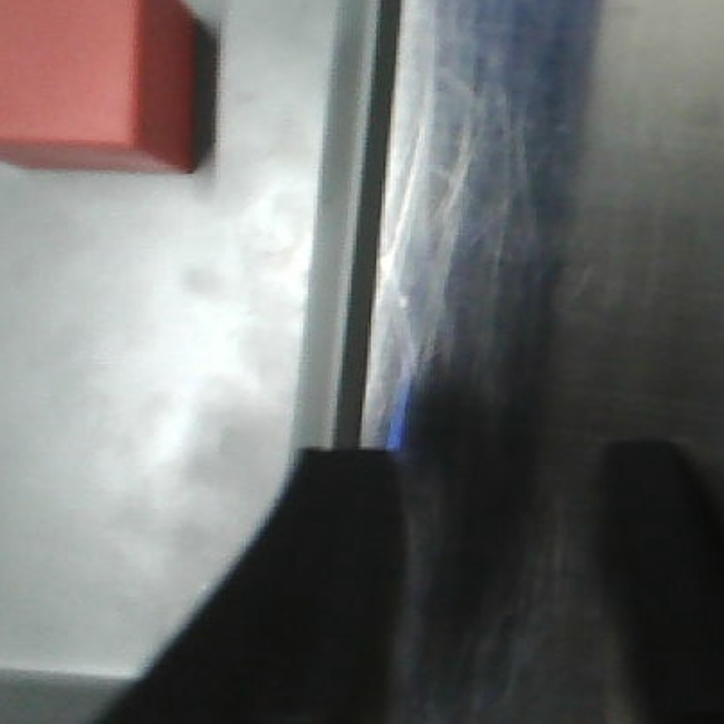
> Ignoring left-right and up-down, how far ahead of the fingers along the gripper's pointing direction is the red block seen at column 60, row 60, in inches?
roughly 1.8 in
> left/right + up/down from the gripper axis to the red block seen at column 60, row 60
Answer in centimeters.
6.9 cm left and 5.0 cm up
